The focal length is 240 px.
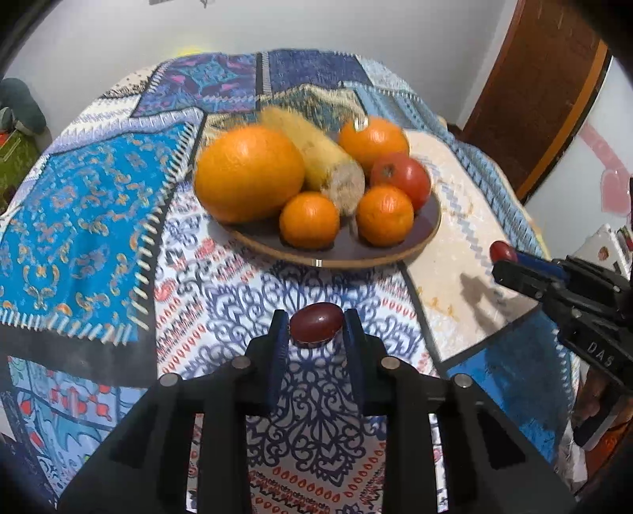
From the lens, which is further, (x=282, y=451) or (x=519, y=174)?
(x=519, y=174)

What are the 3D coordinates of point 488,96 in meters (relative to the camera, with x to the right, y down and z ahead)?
(1.374, -1.275, 1.278)

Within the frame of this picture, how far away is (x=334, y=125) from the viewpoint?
10.90 inches

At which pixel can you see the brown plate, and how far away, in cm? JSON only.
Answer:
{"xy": [395, 255], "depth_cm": 13.5}

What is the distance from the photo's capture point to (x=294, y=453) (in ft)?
0.306

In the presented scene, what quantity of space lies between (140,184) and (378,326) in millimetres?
233

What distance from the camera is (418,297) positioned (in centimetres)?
15.4

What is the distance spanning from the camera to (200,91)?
0.283 metres

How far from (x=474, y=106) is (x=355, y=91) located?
6.361ft

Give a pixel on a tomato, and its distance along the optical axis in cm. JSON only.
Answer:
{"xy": [402, 180], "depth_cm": 15.4}

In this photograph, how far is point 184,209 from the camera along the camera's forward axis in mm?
162

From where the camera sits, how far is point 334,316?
12.6cm

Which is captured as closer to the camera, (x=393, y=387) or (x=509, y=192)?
(x=393, y=387)

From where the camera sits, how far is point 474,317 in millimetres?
154

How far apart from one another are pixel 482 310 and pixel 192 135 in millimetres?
344

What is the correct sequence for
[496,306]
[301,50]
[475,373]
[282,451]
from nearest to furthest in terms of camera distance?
[282,451] < [475,373] < [496,306] < [301,50]

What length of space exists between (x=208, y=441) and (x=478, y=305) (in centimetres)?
19.6

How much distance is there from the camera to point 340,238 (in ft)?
0.520

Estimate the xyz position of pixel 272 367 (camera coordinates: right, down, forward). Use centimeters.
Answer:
(-1.6, 4.0, 7.8)

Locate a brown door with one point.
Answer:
(545, 91)

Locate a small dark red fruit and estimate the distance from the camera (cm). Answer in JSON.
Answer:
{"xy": [316, 327], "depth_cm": 12.2}
